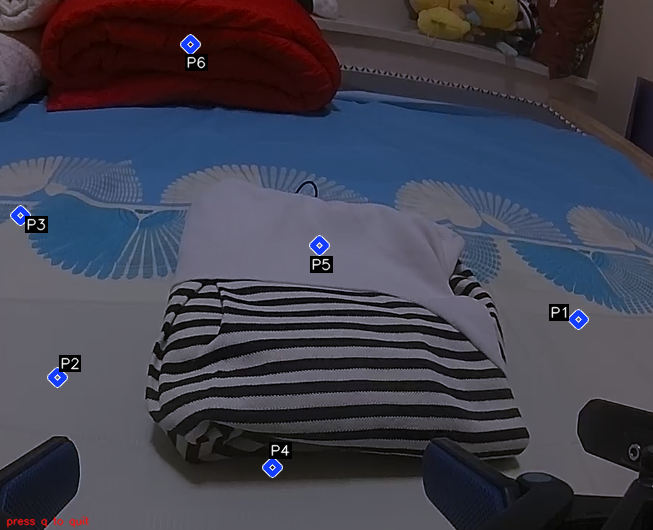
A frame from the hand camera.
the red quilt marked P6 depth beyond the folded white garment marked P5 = 472 millimeters
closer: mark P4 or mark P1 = Mark P4
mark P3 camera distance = 557 millimeters
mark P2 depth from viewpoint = 355 millimeters
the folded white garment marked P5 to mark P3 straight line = 384 millimeters
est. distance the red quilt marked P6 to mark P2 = 733 millimeters
